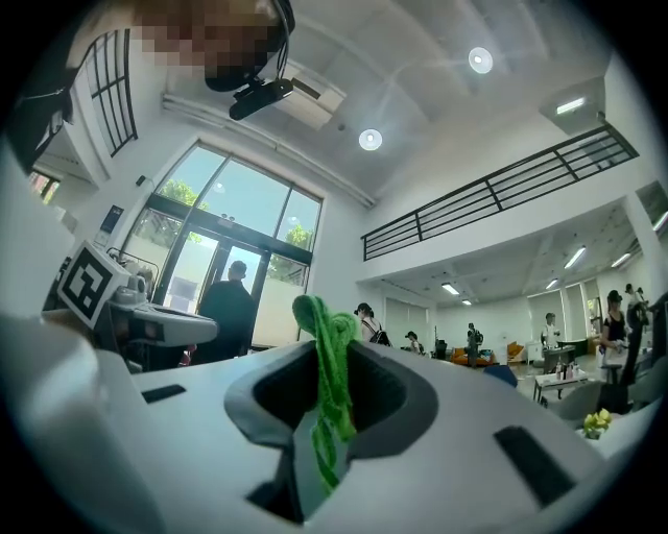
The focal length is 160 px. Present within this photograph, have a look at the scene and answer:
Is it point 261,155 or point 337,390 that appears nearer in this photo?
point 337,390

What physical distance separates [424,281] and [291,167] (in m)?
4.37

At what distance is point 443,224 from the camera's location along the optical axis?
2460 mm

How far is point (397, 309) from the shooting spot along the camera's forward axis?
14.643ft

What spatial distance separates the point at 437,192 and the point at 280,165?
11.277 ft

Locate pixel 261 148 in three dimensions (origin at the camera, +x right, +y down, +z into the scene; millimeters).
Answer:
(-1649, -2637, 2890)

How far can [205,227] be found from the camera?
2.25 metres

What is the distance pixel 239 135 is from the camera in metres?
2.61

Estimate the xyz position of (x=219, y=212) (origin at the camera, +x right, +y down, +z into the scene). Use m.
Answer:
(-2.152, -0.993, 2.489)

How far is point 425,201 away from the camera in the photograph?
2871 millimetres

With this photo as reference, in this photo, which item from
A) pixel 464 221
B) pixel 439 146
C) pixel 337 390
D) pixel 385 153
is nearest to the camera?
pixel 337 390

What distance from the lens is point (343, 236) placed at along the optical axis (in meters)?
3.80

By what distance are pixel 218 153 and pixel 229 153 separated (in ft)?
0.78

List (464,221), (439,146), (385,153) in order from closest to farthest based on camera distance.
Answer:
1. (464,221)
2. (439,146)
3. (385,153)

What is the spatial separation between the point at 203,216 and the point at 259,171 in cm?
168.1

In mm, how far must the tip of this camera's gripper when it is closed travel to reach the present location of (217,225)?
3175

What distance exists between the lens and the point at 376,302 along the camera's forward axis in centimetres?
392.8

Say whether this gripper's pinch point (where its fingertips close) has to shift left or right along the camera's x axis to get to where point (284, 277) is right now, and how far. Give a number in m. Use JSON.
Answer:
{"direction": "left", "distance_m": 0.986}

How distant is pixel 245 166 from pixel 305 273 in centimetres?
283.3

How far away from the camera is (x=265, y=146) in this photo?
293.9 centimetres

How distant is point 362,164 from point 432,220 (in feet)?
8.80

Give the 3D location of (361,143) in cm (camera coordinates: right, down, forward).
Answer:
(59.6, -267.3, 292.3)

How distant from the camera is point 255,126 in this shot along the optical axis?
2460mm

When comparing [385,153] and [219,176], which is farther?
[385,153]

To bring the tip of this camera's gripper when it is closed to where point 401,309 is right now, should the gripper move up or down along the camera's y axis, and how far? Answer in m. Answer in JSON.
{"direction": "down", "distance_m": 1.326}

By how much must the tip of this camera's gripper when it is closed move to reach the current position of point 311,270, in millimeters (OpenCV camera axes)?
(-470, 64, 3141)

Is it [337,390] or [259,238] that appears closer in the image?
[337,390]
